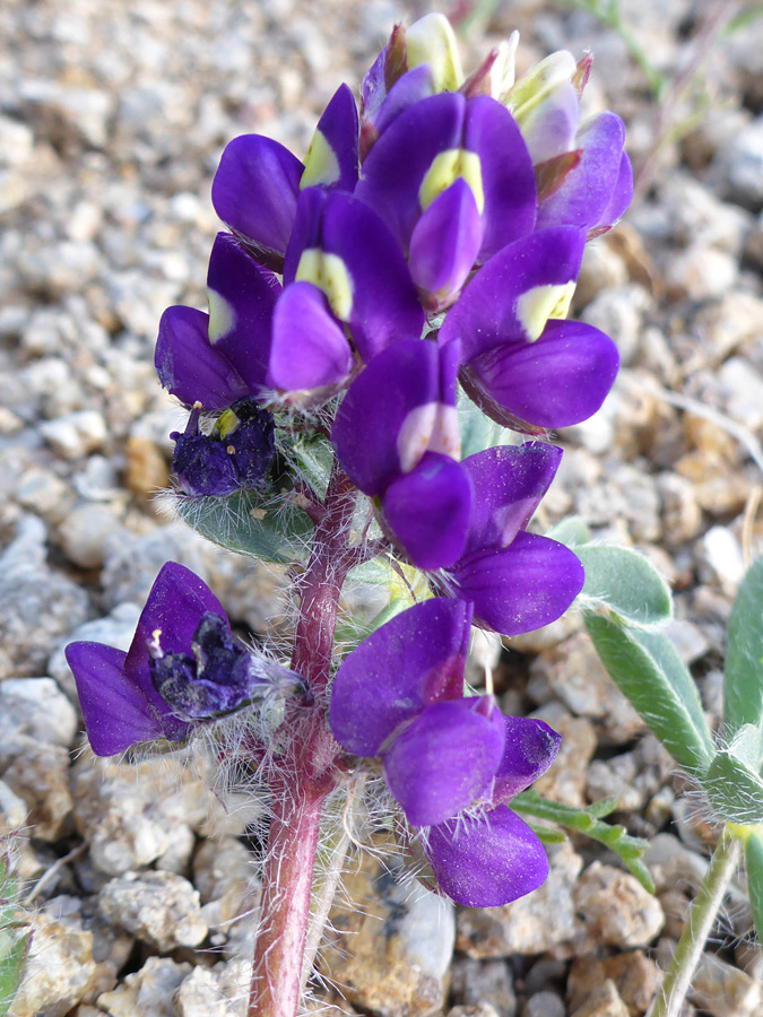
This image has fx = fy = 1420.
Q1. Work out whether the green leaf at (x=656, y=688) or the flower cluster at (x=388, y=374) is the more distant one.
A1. the green leaf

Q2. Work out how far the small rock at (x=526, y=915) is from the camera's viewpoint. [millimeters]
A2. ~97 mm

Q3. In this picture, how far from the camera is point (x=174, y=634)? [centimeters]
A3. ~8.2 cm

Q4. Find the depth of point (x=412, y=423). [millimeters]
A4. ~73 mm

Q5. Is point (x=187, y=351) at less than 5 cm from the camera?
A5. no

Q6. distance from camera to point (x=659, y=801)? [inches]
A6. ~4.1 in

